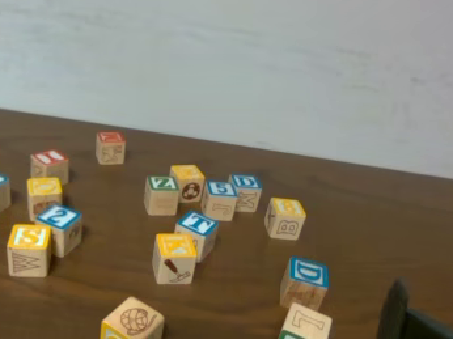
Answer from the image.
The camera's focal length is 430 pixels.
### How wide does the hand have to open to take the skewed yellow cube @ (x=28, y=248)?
around 3 cm

